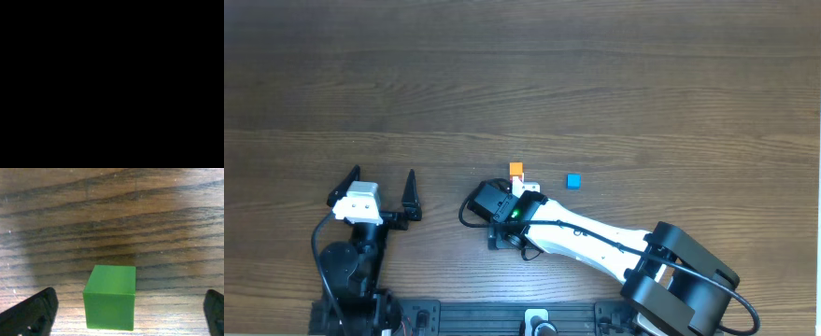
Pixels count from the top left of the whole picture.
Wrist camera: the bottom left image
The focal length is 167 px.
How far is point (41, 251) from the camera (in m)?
0.10
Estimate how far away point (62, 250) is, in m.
0.10
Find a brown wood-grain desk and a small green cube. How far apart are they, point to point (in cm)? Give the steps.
Brown wood-grain desk: pixel (171, 214), depth ≈ 9.0 cm
Small green cube: pixel (110, 298), depth ≈ 8.1 cm
Difference in the image plane ≈ 5.3 cm
Depth difference = 9.0 - 8.1 = 0.9 cm
Straight-line distance = √(difference in the image plane² + depth difference²) = √(5.3² + 0.9²) = 5.4 cm
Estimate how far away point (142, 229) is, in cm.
9.4
